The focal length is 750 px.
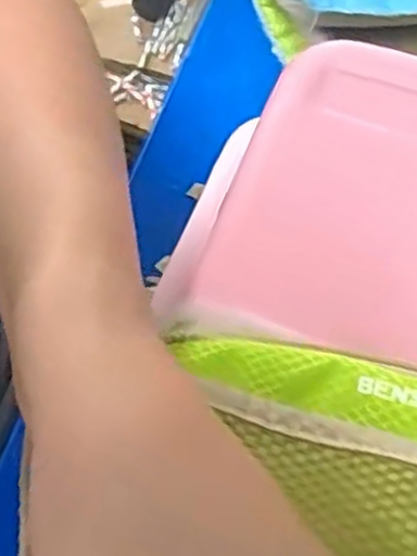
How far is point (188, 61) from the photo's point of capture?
0.54m

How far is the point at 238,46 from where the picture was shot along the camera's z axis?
20.78 inches

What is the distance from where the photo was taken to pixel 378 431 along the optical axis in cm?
25.1

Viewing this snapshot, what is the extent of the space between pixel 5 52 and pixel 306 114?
13.9cm

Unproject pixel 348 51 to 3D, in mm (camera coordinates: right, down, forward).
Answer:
(65, -107, 352)

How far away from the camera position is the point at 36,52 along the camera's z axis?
0.923ft

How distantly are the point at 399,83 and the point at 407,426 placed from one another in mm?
164

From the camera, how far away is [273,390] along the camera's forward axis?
0.859 feet

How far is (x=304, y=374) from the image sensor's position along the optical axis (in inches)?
10.32

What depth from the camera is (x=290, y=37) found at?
0.53 m

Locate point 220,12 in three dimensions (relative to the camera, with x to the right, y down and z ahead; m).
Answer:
(0.010, -0.198, 0.545)

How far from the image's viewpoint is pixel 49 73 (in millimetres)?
274

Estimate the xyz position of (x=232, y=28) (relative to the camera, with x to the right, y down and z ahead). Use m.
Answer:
(0.019, -0.182, 0.535)

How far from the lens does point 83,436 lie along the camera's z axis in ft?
0.60

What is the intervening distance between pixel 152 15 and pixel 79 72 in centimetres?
28.8

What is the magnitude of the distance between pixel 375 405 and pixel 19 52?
0.18m

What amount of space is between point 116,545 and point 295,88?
232 mm

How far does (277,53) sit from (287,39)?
18 mm
